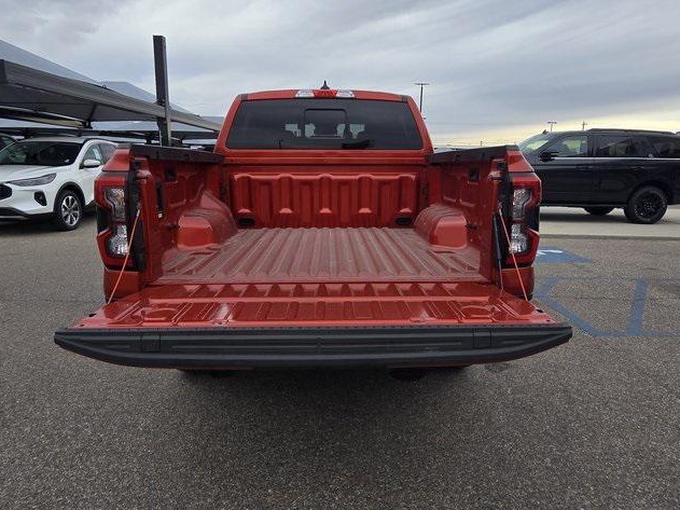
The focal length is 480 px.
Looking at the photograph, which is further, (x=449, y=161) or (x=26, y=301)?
(x=26, y=301)

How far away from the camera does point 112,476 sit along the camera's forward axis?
85.4 inches

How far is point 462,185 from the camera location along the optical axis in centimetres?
312

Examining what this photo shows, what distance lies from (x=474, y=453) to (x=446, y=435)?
18 cm

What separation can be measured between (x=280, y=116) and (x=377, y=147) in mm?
878

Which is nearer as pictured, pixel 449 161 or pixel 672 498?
pixel 672 498

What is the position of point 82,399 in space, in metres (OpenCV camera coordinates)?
(-1.50, 0.84, 2.82)

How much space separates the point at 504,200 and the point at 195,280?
1.63m

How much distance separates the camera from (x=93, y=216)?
10.9 meters

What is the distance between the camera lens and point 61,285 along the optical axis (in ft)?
17.1

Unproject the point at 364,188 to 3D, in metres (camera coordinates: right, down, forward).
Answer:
(0.22, -0.57, 4.05)

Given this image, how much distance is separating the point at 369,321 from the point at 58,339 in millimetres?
1185

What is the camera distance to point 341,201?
4.09 meters

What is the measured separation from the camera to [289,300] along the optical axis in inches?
87.7

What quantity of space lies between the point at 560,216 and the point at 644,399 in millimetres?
9445

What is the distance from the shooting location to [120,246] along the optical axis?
2.31 metres

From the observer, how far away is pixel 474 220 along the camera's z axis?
9.35 feet

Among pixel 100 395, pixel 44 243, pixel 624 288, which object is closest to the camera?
pixel 100 395

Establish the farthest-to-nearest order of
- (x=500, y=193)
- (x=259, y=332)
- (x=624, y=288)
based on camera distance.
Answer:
(x=624, y=288), (x=500, y=193), (x=259, y=332)

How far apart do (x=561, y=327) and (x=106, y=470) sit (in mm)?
2094

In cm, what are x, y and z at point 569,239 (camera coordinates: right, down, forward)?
(394, -26, 808)

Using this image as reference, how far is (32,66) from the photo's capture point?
961 centimetres

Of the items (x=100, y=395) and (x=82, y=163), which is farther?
(x=82, y=163)
